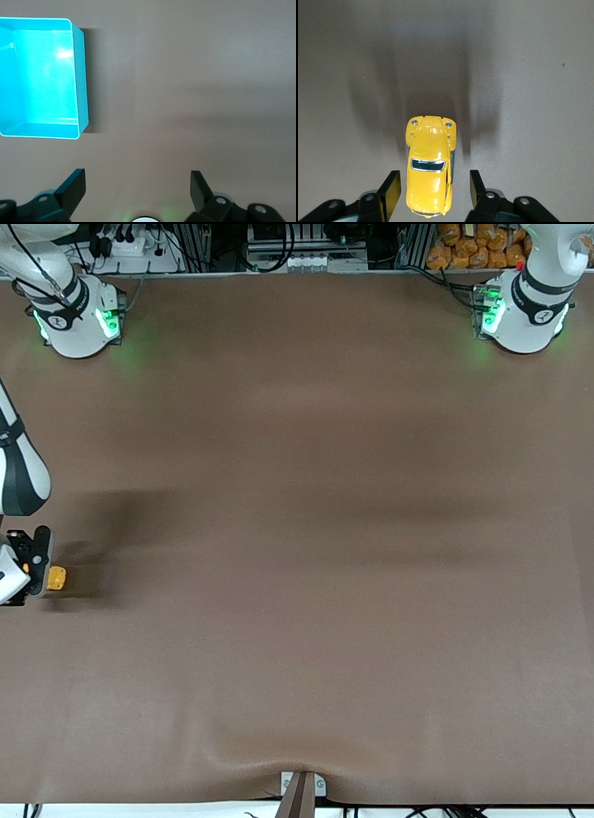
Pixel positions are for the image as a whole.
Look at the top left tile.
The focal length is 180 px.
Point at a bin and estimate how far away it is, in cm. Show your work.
Pixel: (81, 79)
Edge pixels: (44, 18), (44, 137)
Size in the image = 137 - 18 = 119 px
Actual size ≈ 32.7 cm
Depth = focal length * actual size / size in the image = 180 * 32.7 / 119 = 49.5 cm
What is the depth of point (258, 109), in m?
0.58
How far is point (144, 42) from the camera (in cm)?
54.3
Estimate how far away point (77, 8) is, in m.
0.53
